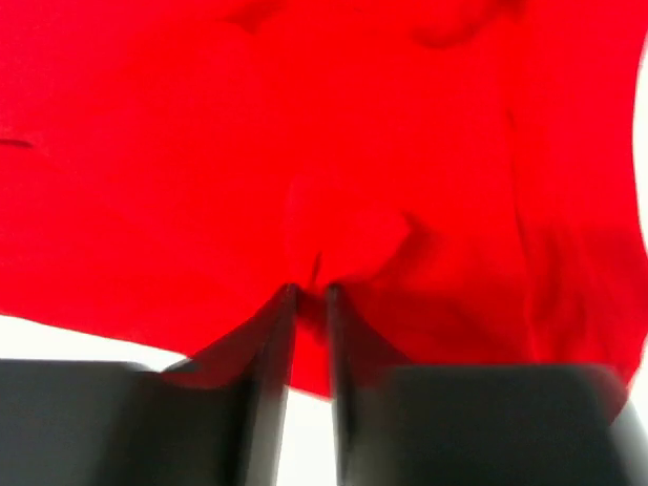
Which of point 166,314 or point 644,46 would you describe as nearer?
point 644,46

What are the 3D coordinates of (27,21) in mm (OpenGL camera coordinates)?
(-152, 113, -212)

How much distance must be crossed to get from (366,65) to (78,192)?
17.0 centimetres

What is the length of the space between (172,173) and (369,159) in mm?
96

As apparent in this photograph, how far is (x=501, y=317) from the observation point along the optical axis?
179mm

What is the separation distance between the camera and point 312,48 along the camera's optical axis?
0.607 feet

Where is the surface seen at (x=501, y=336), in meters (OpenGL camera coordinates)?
(0.079, -0.042, -0.181)

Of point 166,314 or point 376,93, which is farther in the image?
point 166,314

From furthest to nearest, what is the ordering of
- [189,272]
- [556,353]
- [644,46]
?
[189,272]
[556,353]
[644,46]

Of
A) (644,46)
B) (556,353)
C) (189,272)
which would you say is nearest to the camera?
(644,46)

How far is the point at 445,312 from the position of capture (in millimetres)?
183

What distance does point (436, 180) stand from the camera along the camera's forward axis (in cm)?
17.4

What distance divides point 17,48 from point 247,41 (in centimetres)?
13.0

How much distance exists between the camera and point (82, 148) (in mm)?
202

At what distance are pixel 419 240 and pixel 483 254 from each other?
0.028 metres

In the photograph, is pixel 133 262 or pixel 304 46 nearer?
pixel 304 46

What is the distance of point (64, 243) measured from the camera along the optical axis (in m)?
0.234

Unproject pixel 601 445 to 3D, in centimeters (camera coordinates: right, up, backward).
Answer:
(2.0, -1.5, -2.9)

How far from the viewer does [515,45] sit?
162mm

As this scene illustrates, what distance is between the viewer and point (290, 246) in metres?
0.187

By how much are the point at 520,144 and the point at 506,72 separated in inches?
1.14

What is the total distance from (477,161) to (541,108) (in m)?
0.032

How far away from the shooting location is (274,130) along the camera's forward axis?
0.192 m
